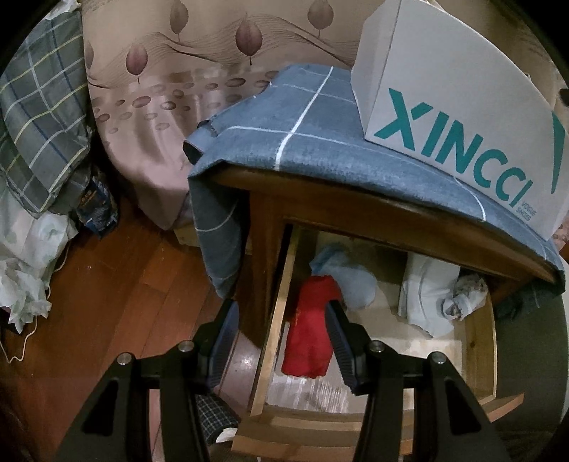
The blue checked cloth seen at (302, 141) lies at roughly 11 cm from the camera.
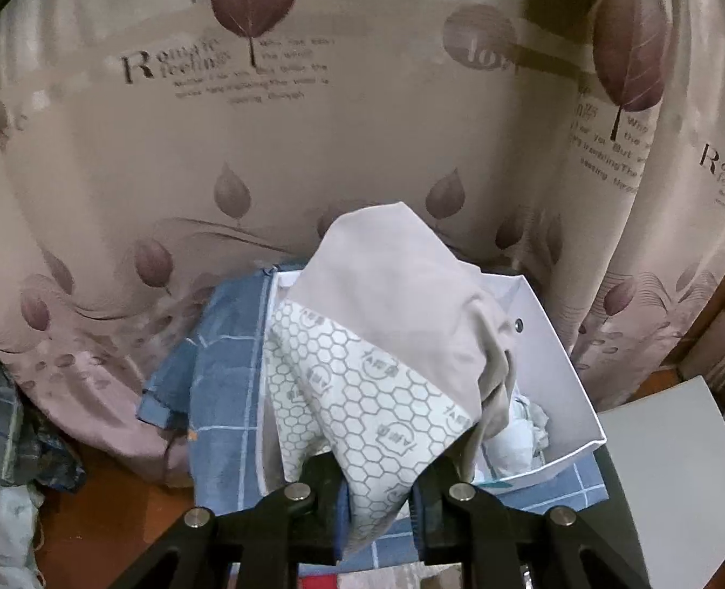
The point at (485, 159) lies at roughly 40 cm from the camera.
